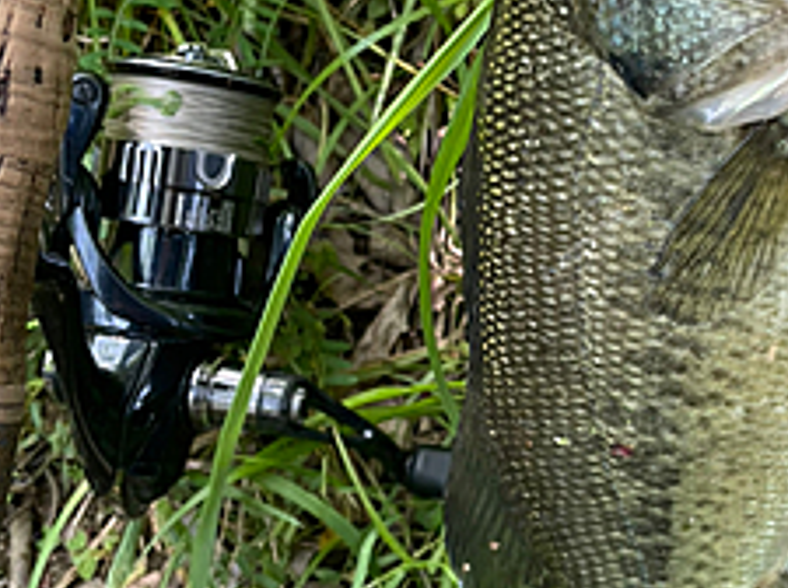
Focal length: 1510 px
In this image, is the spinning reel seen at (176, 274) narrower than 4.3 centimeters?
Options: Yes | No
No
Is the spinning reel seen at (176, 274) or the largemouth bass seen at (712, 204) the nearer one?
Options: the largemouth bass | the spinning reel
the largemouth bass
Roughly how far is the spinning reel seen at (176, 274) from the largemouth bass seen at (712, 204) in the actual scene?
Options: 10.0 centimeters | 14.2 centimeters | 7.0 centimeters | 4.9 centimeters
14.2 centimeters
